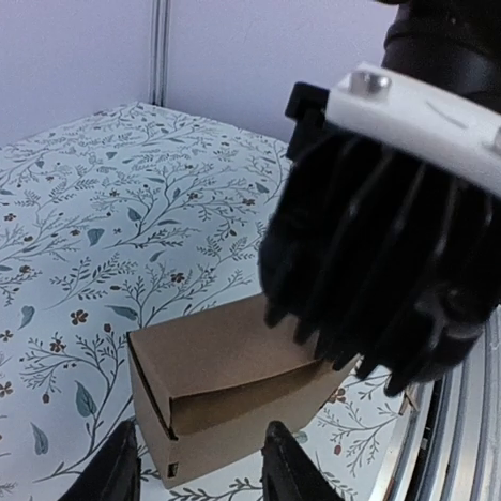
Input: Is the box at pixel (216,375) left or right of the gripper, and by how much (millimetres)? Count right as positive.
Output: 6
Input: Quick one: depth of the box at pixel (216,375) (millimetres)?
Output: 142
